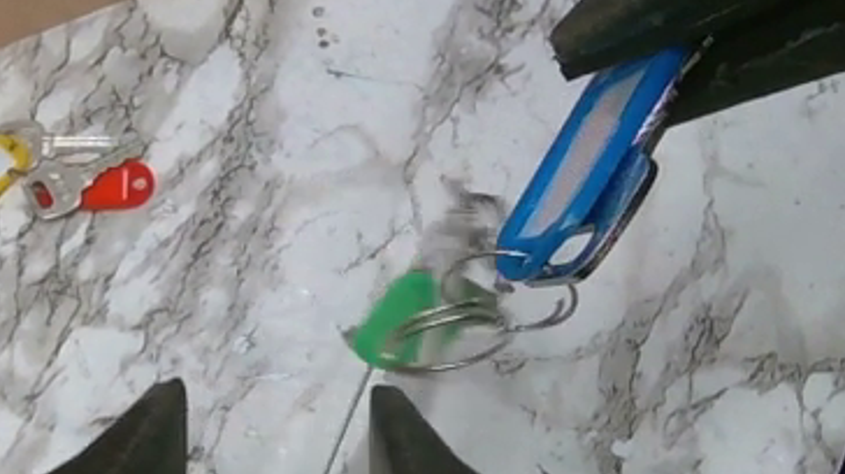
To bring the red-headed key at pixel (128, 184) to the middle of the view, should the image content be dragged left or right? right
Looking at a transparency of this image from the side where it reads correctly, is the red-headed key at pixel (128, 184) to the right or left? left
